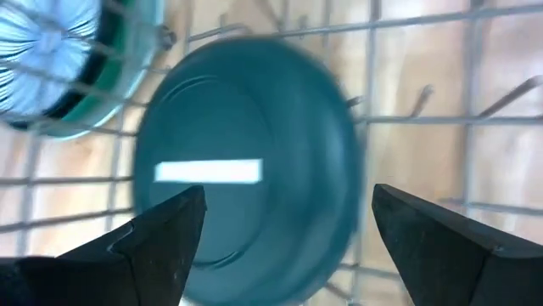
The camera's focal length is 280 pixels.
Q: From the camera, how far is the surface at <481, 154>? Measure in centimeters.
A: Roughly 18.8 cm.
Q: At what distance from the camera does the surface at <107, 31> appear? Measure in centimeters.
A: It's 28.3 cm away.
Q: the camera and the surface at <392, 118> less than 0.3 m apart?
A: Yep.
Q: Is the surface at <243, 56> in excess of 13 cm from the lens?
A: Yep.
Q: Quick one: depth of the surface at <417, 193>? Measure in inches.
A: Roughly 7.8 in from the viewpoint.
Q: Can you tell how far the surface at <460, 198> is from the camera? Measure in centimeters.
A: Looks like 18.8 cm.
